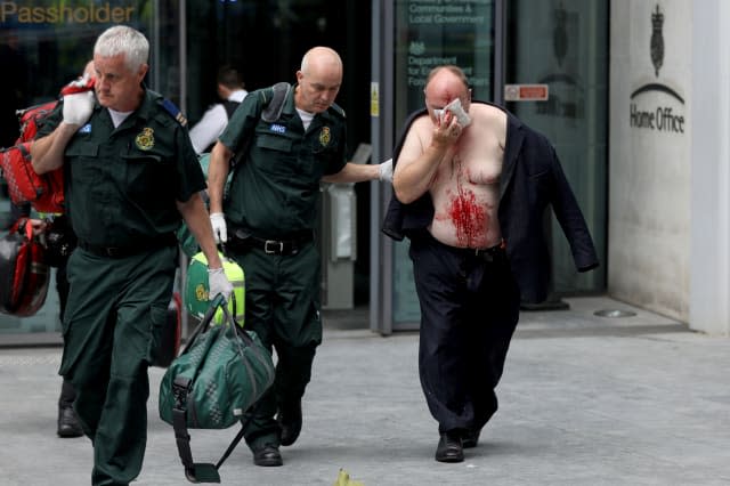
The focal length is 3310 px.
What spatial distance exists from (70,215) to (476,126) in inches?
102

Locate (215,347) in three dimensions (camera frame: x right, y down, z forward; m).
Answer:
(-0.57, 0.40, 12.59)

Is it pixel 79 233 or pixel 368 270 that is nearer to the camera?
pixel 79 233

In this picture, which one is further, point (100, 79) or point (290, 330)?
point (290, 330)

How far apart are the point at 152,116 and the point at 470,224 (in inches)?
103

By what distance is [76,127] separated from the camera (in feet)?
40.1

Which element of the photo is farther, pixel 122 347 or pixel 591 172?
pixel 591 172

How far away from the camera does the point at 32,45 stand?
68.0 feet

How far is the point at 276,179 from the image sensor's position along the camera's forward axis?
14.6 meters

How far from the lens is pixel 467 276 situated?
1476cm

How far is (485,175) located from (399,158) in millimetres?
429

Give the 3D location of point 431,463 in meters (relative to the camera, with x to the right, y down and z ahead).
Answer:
(0.30, 0.98, 14.75)

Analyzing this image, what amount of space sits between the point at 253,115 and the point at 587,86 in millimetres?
10300

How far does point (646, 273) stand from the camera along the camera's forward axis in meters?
23.5

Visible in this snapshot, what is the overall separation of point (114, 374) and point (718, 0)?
9491mm

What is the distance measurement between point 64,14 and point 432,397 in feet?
21.2

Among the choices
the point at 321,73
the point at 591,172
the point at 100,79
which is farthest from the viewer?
the point at 591,172

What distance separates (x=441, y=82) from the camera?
14250mm

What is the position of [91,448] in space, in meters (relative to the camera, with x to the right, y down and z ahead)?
(-1.27, 0.96, 15.42)

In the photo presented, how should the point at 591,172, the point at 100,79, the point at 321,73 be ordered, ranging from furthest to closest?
the point at 591,172 → the point at 321,73 → the point at 100,79

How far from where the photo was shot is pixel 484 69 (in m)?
21.8

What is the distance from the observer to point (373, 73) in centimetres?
2123

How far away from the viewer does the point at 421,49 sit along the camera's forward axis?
2144 cm
